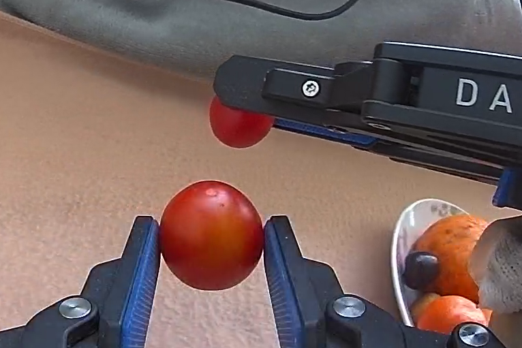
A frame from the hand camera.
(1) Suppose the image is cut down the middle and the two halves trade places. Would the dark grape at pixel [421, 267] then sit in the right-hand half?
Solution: No
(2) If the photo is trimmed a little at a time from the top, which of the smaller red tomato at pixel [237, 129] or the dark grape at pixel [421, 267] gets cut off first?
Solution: The smaller red tomato
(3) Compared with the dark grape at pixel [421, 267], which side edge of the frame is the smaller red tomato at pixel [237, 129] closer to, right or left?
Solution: Left
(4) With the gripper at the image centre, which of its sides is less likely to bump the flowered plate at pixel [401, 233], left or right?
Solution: Left
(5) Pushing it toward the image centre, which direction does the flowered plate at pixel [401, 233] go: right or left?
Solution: Left
